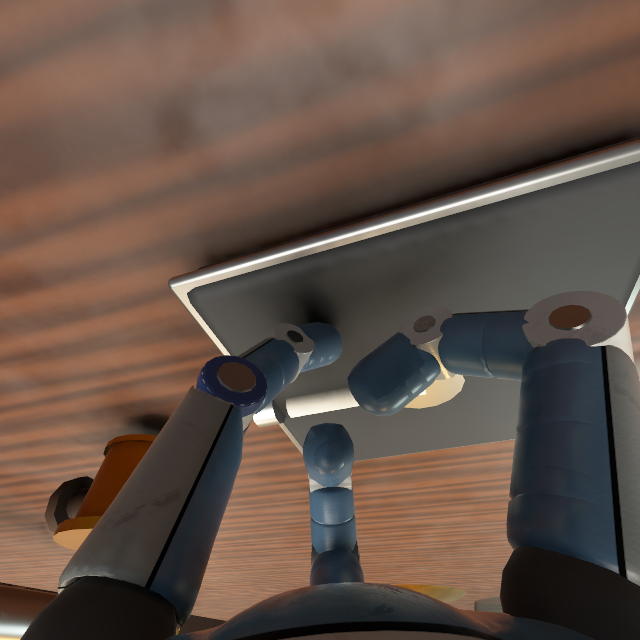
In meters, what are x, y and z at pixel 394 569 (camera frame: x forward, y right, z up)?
(0.619, 0.147, -0.493)

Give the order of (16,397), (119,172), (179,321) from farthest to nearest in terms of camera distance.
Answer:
1. (16,397)
2. (179,321)
3. (119,172)

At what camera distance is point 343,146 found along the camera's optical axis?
111mm

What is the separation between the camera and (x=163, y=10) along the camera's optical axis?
88mm

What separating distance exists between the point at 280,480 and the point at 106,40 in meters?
0.33

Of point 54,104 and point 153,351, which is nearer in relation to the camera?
point 54,104

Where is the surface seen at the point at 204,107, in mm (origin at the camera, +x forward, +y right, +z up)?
(103, -38, 70)

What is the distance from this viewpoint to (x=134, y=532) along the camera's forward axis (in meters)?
0.05

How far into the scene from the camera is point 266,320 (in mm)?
136

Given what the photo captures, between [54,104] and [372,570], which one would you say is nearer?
[54,104]

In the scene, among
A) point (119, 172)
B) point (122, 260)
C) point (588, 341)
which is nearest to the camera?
point (588, 341)

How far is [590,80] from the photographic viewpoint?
0.324ft

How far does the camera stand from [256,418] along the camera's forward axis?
0.578 ft

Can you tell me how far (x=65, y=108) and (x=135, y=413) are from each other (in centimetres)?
19.4

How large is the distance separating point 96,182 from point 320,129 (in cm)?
8.7

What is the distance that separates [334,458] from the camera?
0.337ft

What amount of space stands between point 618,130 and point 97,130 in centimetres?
17.9

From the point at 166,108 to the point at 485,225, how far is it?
0.372 feet

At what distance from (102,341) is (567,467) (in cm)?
20.7

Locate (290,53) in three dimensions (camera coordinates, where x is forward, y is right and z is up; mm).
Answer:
(94, -9, 80)

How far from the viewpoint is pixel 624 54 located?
3.72 inches

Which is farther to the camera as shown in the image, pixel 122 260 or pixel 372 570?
pixel 372 570

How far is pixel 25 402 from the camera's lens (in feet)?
0.72
